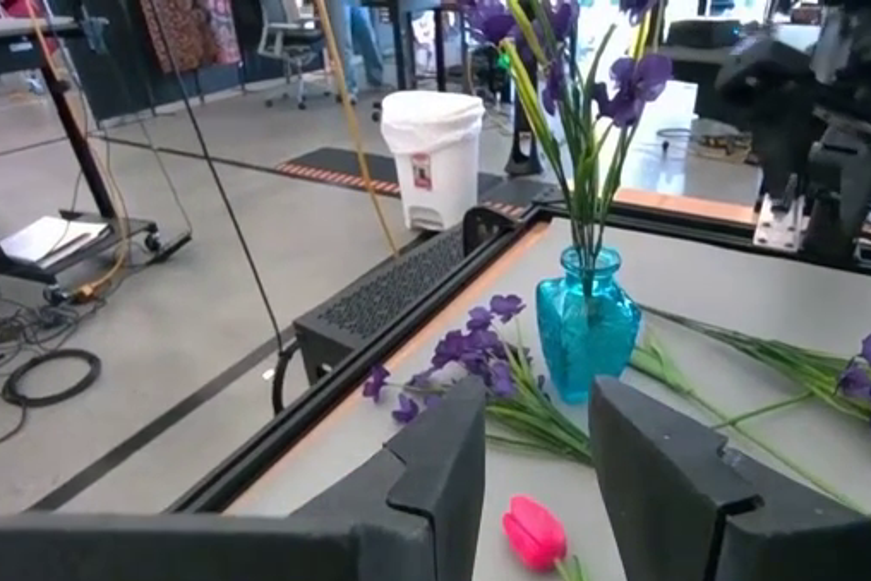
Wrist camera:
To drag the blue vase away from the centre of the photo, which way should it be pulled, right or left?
right
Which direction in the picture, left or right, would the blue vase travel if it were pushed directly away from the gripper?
right
